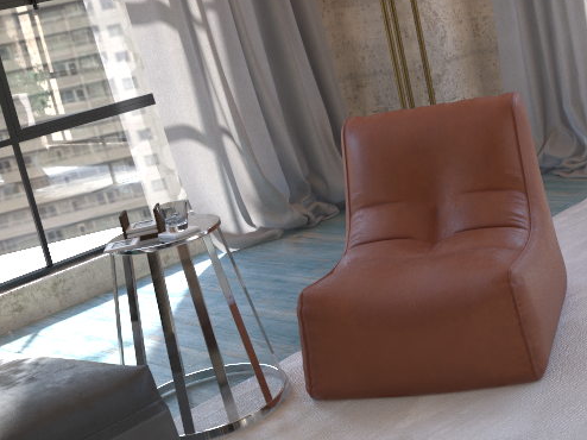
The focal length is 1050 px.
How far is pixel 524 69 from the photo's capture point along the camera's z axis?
18.2 feet

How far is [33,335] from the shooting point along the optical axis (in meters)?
4.79

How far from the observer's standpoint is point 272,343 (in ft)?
13.0

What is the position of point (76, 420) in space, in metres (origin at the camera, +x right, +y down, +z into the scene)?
(-0.55, 0.52, 2.82)

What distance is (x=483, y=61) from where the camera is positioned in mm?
6065

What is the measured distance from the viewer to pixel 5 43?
4.95 meters

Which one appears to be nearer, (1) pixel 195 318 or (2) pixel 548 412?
(2) pixel 548 412

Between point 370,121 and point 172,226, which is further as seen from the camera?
point 370,121

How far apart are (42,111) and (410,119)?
211 cm

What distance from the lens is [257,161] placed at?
546 cm

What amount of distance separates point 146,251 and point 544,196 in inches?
54.2

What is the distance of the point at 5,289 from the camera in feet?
16.3

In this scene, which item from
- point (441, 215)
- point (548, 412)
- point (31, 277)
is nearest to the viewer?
point (548, 412)

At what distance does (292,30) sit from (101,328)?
1930 millimetres

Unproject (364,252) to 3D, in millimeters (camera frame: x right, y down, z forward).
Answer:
(238, 110, 3539)

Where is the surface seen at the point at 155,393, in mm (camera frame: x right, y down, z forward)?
(-375, 473, 2970)

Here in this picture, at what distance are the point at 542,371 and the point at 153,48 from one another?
2.86 meters

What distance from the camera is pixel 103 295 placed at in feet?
17.0

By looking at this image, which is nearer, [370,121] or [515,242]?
[515,242]

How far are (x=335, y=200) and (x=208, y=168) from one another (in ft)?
2.36

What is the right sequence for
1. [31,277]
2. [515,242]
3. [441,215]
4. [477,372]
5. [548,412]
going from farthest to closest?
[31,277] > [441,215] > [515,242] > [477,372] > [548,412]

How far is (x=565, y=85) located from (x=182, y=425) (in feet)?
9.50

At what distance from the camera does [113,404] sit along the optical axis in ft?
9.45
